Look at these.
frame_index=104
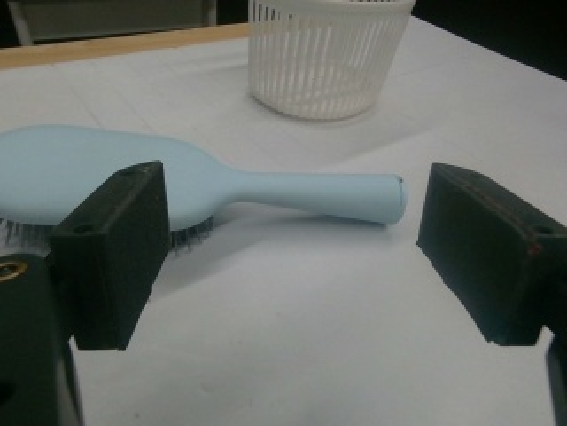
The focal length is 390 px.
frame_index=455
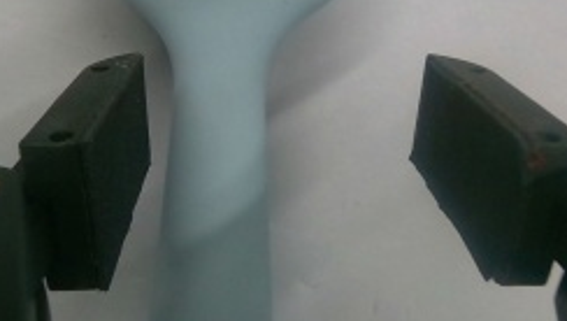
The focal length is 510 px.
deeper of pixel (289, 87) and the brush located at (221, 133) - Pixel (289, 87)
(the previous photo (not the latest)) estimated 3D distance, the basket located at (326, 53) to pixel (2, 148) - 0.214 m
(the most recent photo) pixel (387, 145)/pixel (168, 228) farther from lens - Pixel (387, 145)
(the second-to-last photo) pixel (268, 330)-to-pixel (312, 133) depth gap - 0.135 m
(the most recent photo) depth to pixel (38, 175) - 0.071 m
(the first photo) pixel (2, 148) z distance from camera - 0.176 m
